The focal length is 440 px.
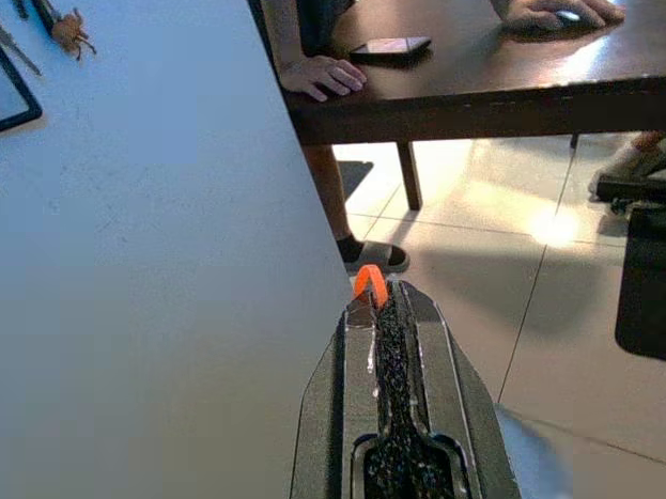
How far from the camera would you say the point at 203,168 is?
521mm

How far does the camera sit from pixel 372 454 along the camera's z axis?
0.217 ft

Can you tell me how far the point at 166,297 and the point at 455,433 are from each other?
0.47m

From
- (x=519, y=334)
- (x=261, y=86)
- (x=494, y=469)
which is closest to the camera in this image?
(x=494, y=469)

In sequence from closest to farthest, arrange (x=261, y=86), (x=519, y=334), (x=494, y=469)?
(x=494, y=469)
(x=261, y=86)
(x=519, y=334)

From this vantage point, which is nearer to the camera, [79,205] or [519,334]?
[79,205]

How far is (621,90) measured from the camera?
507 millimetres

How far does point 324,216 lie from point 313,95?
197 millimetres

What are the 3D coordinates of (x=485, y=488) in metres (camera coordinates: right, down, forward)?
(0.022, 0.035, 0.063)

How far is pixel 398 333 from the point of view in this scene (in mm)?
85

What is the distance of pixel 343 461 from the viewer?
2.52 inches

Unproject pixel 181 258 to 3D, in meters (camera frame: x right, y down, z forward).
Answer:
(-0.174, 0.010, 0.502)

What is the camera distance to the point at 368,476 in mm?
65

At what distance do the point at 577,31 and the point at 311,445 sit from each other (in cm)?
74.5

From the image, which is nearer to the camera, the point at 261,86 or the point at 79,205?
the point at 79,205

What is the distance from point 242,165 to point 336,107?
193 millimetres

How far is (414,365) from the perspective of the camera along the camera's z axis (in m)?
0.08

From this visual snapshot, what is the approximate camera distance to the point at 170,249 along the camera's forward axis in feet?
1.60

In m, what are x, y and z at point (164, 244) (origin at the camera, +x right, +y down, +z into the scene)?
(-0.186, -0.006, 0.481)

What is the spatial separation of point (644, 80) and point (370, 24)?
0.58 metres

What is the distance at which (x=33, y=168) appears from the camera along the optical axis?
369mm

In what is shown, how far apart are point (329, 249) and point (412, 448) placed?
0.68m
